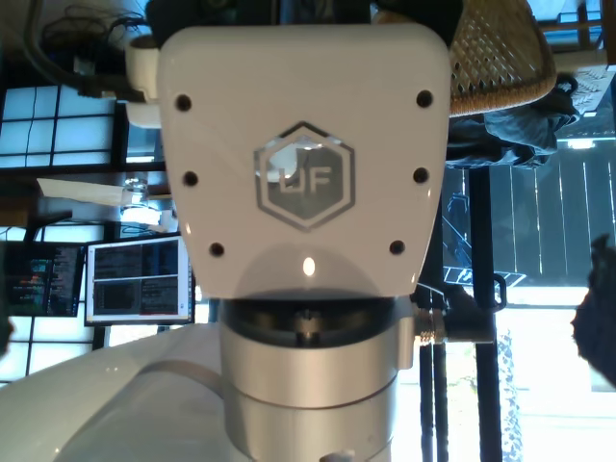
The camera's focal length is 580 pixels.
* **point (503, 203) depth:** 261.5cm
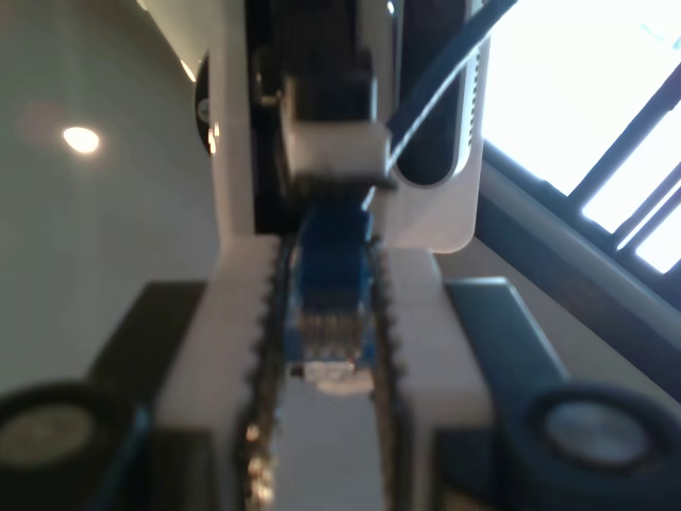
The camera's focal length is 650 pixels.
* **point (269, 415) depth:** 7.8cm
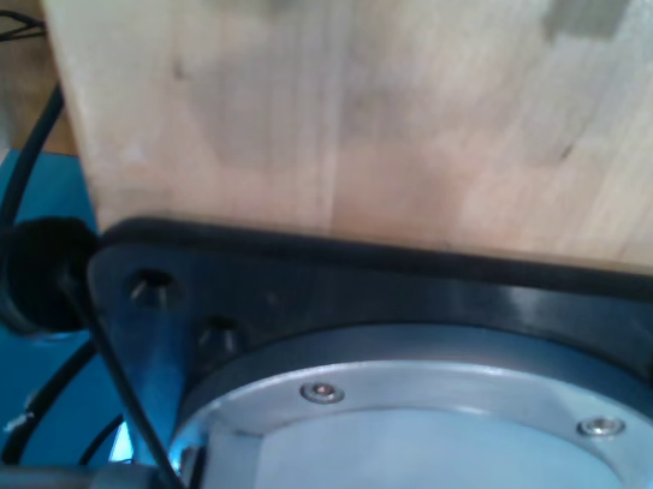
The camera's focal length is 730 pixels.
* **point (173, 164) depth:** 12.1cm
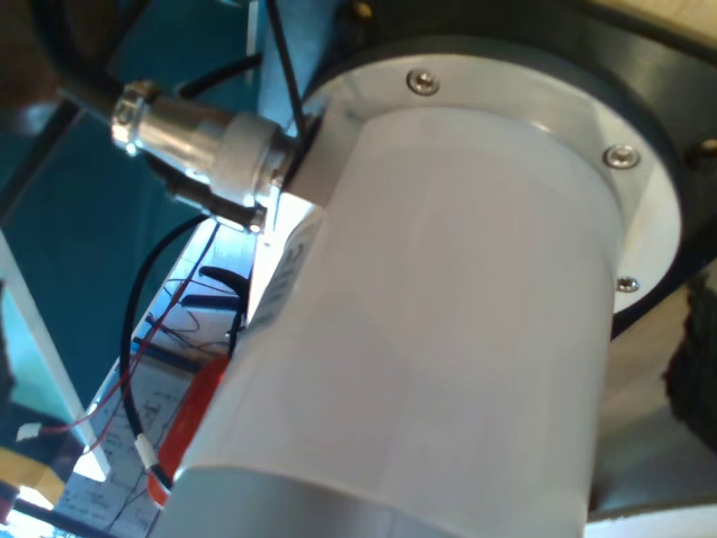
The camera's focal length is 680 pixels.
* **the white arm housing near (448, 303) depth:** 13.9cm
